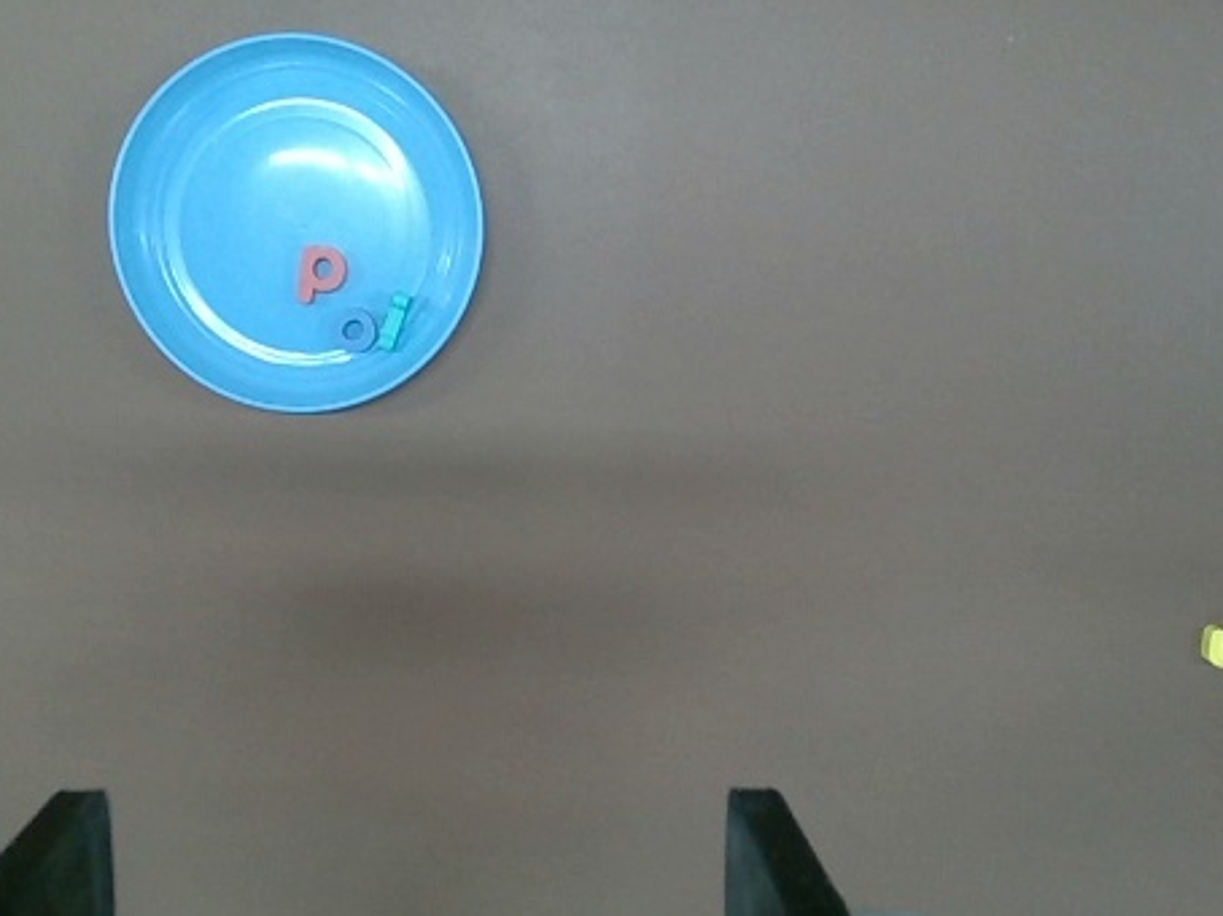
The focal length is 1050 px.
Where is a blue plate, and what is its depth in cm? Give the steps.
Pixel: (297, 216)
Edge pixels: (297, 36), (297, 410)
Apparent span = 410 - 36 = 374 px
Actual span ≈ 19.8 cm
Depth = focal length * actual span / apparent span = 1050 * 19.8 / 374 = 55.6 cm
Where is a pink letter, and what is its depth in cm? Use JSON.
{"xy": [313, 281], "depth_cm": 57.3}
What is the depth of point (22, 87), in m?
0.56
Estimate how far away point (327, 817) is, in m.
0.63
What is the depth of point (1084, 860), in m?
0.64
